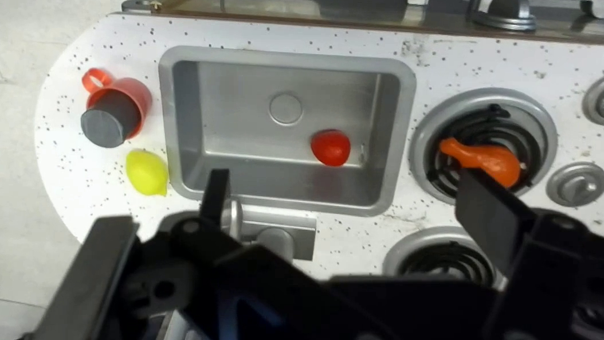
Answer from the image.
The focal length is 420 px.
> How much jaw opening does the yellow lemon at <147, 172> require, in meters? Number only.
0.044
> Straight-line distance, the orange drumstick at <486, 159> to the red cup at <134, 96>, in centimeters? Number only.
33.5
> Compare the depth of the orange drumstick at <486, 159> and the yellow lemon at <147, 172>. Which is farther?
yellow lemon
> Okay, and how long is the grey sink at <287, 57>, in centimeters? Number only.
25.1
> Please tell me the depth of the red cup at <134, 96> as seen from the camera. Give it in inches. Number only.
16.5
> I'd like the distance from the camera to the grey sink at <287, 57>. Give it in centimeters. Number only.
39.3
